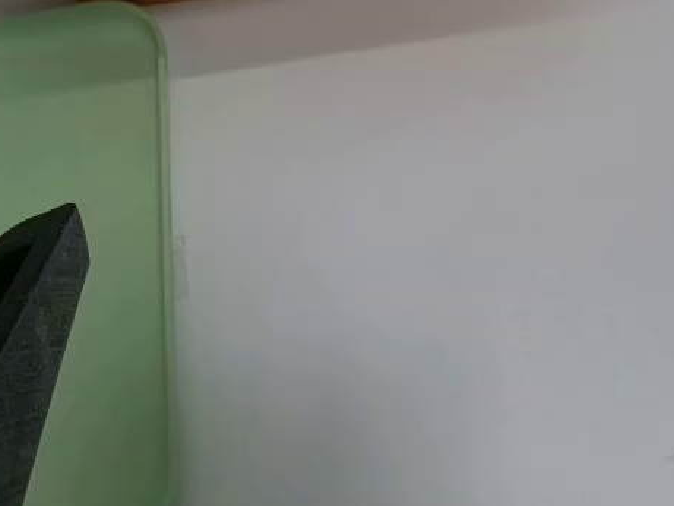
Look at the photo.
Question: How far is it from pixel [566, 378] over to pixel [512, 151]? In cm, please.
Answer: About 10.7 centimetres

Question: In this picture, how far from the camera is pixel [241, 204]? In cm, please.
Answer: About 42.8 centimetres

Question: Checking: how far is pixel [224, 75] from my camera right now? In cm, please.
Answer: About 45.9 centimetres

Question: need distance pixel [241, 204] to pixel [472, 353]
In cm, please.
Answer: About 12.4 centimetres

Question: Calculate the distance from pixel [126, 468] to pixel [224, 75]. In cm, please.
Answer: About 19.1 centimetres

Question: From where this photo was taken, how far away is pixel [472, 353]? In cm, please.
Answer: About 38.5 centimetres

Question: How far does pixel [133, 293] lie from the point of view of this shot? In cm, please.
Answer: About 41.4 centimetres

